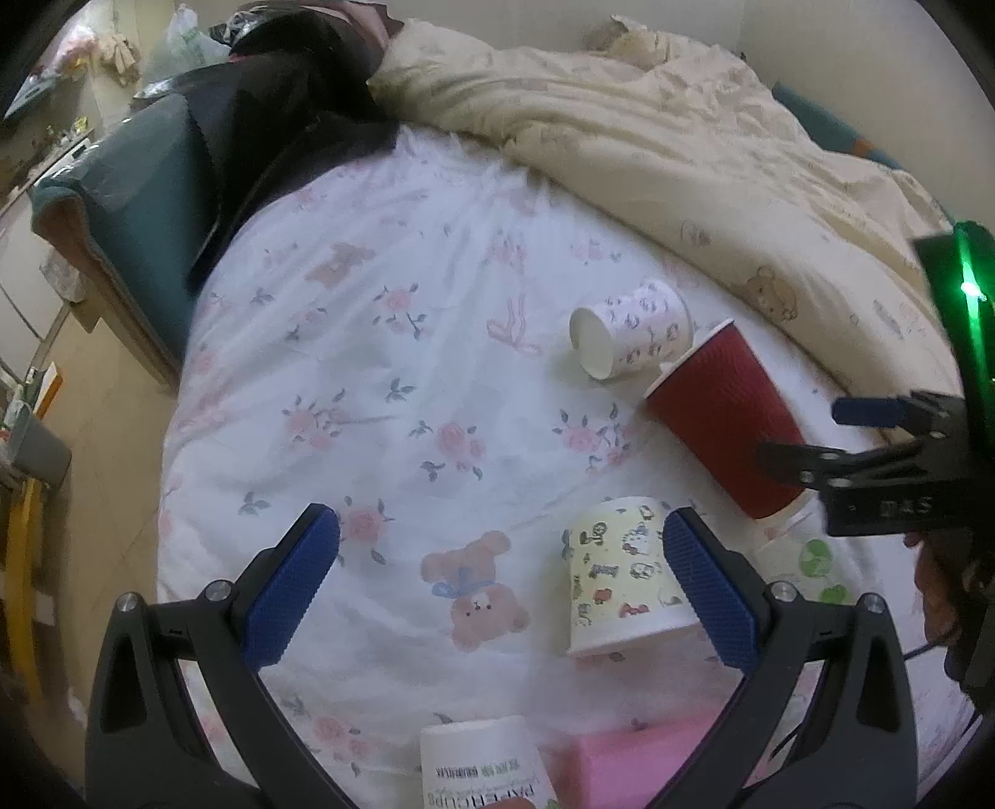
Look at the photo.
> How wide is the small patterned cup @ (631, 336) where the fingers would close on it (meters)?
0.050 metres
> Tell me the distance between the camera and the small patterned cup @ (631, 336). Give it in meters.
0.233 metres
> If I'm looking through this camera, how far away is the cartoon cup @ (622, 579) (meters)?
0.145 metres
